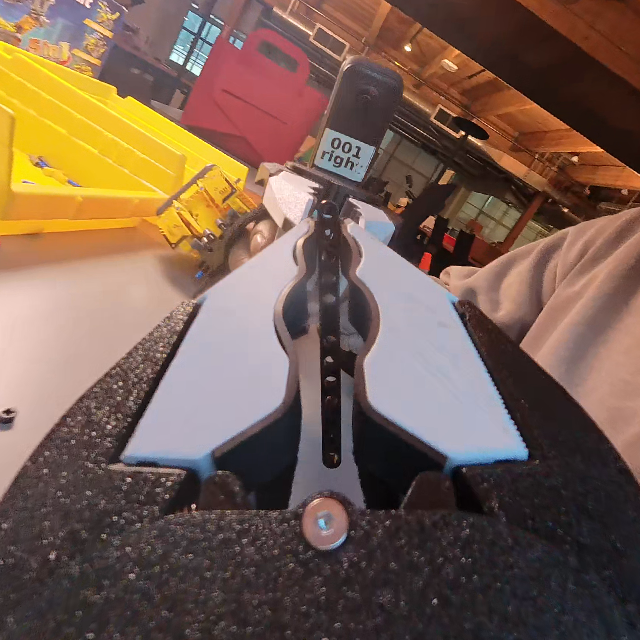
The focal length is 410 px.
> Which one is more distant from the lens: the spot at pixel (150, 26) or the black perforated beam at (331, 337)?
My answer is the spot at pixel (150, 26).
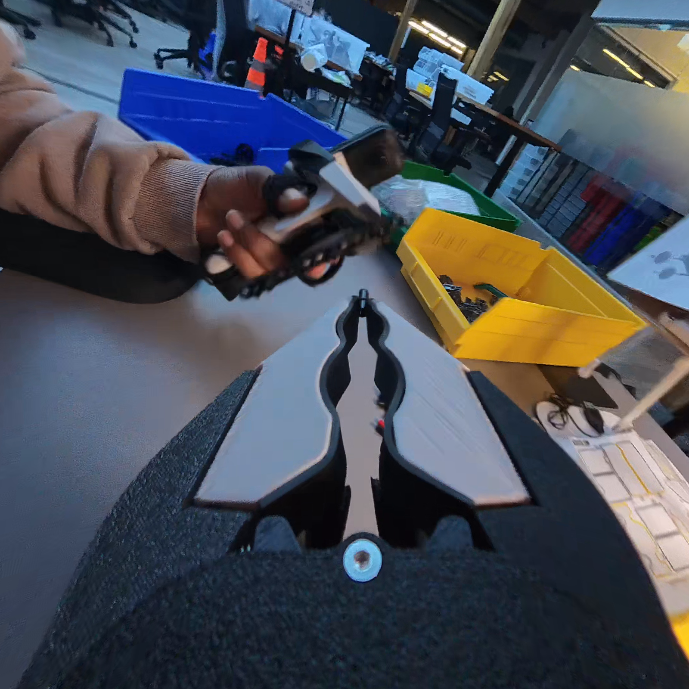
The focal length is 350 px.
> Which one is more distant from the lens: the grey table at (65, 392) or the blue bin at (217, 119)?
My answer is the blue bin.
